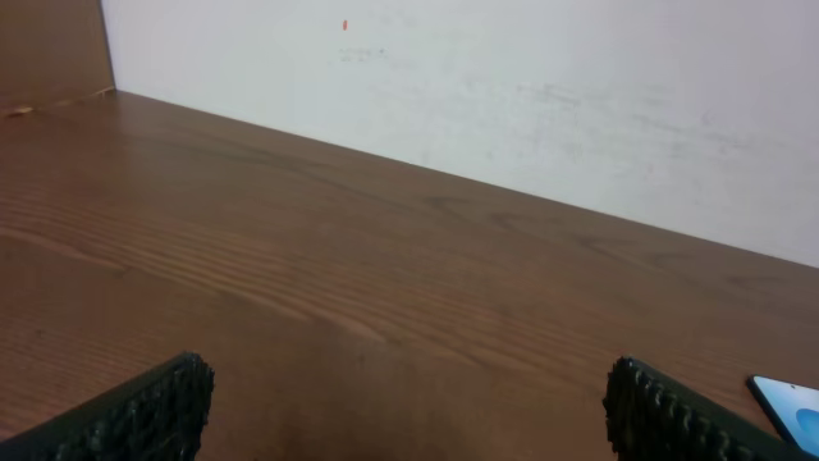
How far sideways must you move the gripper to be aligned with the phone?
Right by 310 mm

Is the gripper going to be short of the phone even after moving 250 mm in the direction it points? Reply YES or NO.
NO

